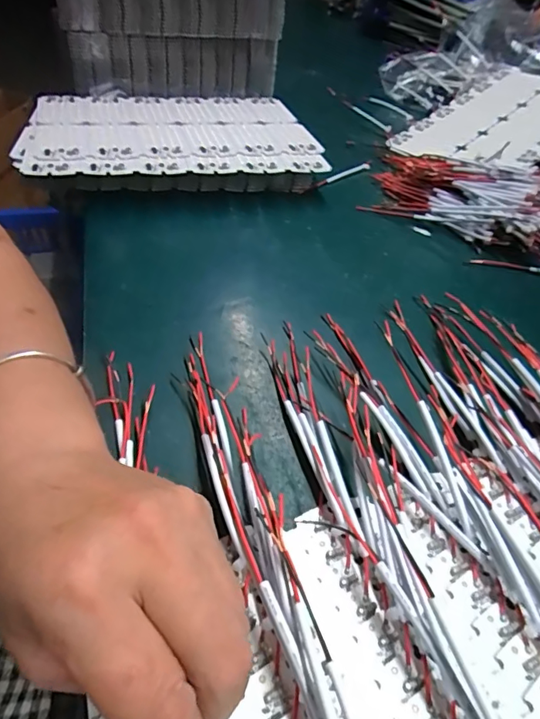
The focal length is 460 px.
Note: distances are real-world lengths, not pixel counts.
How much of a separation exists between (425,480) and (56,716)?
0.747ft

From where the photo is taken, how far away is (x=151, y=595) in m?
0.137

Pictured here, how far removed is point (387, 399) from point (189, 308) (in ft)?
0.541

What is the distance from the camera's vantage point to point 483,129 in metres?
0.632

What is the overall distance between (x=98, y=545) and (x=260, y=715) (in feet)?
0.325

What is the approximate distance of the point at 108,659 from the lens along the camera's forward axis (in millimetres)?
126

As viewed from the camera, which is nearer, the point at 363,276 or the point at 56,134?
the point at 363,276

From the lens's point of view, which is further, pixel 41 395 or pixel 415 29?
pixel 415 29

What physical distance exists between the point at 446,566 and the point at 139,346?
0.230m

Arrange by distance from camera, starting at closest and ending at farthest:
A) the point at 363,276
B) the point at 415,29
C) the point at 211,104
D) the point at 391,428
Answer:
the point at 391,428 → the point at 363,276 → the point at 211,104 → the point at 415,29

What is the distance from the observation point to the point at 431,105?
0.710 metres

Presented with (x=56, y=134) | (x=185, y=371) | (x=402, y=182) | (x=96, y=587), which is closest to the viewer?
(x=96, y=587)

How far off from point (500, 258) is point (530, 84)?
17.91 inches

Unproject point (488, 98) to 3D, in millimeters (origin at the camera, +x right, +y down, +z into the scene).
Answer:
(326, -390, 680)

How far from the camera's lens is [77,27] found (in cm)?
57.0

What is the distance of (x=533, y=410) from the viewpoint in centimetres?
29.2

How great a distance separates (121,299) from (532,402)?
29.7 centimetres

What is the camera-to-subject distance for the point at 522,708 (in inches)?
6.83

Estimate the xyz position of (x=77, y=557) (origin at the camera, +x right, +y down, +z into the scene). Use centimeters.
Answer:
(-5.4, 5.6, 13.1)

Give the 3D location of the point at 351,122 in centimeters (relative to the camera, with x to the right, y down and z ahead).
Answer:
(12.2, -35.3, 68.0)

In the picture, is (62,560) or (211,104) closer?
(62,560)

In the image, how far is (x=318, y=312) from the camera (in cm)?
36.6

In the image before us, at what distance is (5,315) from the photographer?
10.01 inches
